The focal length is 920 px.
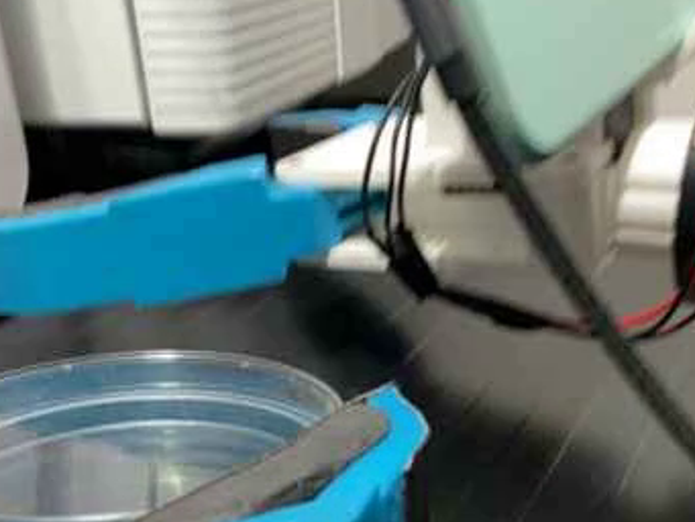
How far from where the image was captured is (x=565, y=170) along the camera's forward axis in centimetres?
19.2

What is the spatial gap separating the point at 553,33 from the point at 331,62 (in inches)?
10.81

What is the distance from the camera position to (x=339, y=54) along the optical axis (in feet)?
1.430

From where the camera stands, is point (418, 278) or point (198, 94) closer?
point (418, 278)

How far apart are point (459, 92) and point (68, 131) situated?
27.7cm

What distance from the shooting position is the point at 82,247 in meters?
0.239

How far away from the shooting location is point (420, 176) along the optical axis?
0.224 m

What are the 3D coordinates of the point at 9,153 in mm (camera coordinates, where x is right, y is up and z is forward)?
(-121, 38, 341)

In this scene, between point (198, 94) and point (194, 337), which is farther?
point (198, 94)

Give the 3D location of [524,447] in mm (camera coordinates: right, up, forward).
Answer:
(42, -44, 215)

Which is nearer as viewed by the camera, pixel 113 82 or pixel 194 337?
pixel 194 337

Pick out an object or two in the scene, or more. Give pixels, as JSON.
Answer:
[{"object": "cable", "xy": [622, 345]}, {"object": "round dish", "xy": [111, 453]}]

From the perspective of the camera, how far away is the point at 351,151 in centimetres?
24.0

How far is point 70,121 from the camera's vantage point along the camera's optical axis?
0.367 meters

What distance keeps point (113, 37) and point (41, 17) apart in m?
0.028

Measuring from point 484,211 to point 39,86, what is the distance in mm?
216

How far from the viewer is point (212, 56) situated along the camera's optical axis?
0.343 meters

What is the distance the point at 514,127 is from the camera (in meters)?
0.147
